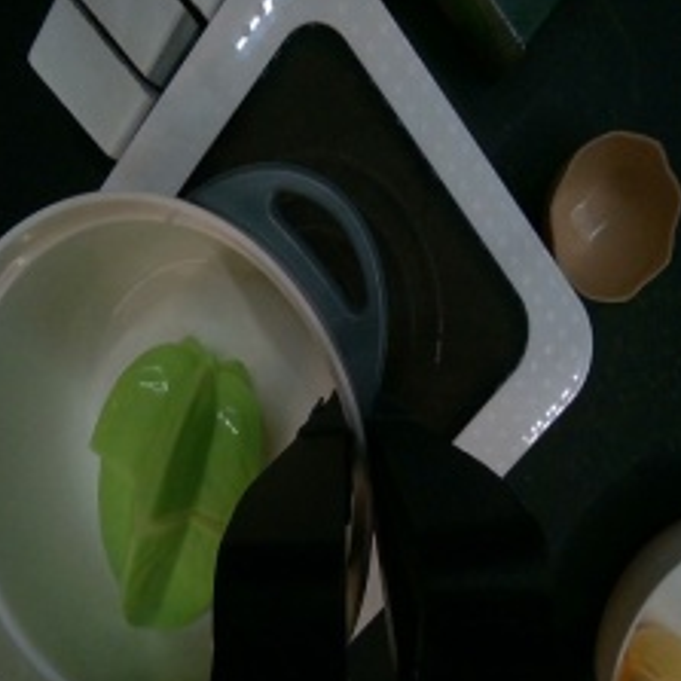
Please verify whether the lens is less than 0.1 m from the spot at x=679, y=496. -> Nope
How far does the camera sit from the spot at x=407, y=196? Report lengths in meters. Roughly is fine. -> About 0.17 m
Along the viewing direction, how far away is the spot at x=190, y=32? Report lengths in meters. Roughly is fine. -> About 0.16 m
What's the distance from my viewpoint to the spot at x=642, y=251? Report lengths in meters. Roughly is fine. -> About 0.17 m
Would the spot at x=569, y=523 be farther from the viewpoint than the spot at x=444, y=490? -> Yep
